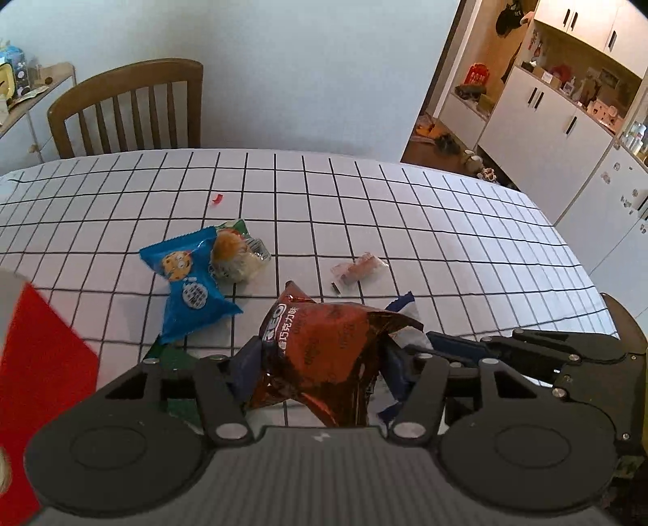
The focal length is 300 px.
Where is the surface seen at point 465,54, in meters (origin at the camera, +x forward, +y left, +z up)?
(2.002, -1.319, 1.962)

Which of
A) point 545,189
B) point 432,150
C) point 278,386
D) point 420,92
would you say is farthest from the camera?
point 432,150

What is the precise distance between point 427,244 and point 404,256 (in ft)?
0.138

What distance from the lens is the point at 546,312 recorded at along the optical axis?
1.034 ft

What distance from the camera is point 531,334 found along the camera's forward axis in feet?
0.547

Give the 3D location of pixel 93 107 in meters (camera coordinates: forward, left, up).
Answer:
(0.543, 0.600, 0.431)

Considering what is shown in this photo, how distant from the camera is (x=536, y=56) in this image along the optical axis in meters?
1.416

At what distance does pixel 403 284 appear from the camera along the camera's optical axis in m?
0.296

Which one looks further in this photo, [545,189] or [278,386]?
[545,189]

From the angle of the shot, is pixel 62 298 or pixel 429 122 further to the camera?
pixel 429 122

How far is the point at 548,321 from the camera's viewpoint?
12.02 inches

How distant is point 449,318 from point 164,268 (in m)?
0.262

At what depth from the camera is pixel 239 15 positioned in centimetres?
64.0

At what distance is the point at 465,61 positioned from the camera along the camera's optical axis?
2.064 m

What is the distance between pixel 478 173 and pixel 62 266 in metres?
2.487

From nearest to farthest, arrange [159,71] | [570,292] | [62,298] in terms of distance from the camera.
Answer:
[62,298]
[570,292]
[159,71]

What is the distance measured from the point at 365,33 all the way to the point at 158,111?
0.692m

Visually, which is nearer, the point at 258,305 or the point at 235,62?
the point at 258,305

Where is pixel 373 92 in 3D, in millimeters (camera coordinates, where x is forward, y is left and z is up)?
(948, -188, 640)

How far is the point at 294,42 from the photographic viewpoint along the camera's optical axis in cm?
75.2

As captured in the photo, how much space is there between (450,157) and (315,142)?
1668 millimetres

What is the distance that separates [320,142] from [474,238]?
871 mm

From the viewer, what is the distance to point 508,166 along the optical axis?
1869 millimetres
